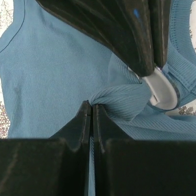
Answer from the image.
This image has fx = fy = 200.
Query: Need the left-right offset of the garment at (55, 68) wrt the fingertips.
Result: left 4.6 cm
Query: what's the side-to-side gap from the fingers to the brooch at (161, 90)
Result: right 4.4 cm
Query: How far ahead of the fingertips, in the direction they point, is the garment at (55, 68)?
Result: 7.8 cm
